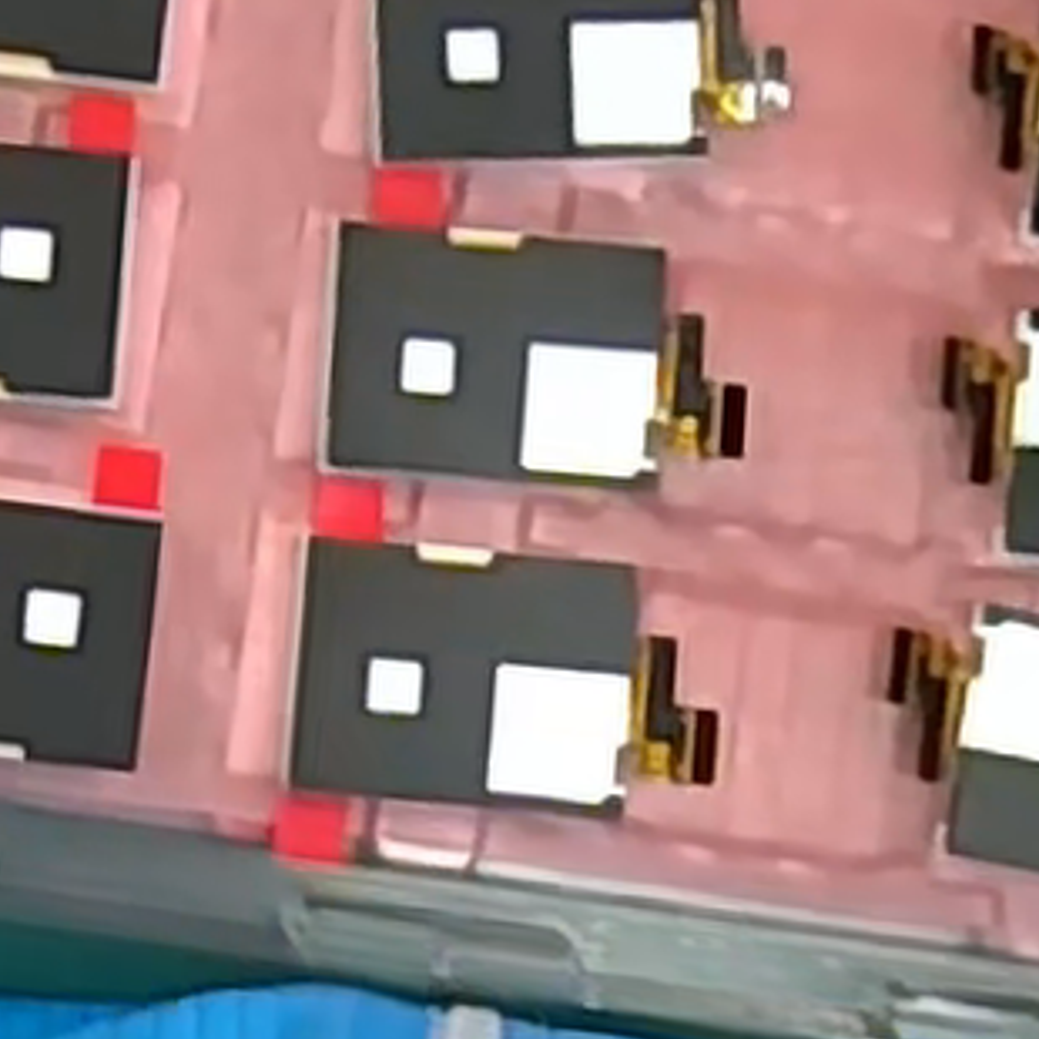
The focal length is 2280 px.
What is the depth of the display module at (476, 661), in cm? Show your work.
Opposite edges: (292, 687), (717, 720)
True size ≈ 5.8 cm
Size in the image = √((717 - 292)² + (720 - 687)²) = 426 px
Depth = focal length · true size / size in the image = 2280 · 5.8 / 426 = 31.0 cm
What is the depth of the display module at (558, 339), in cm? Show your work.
Opposite edges: (326, 360), (745, 388)
True size ≈ 5.9 cm
Size in the image = √((745 - 326)² + (388 - 360)²) = 420 px
Depth = focal length · true size / size in the image = 2280 · 5.9 / 420 = 32.0 cm
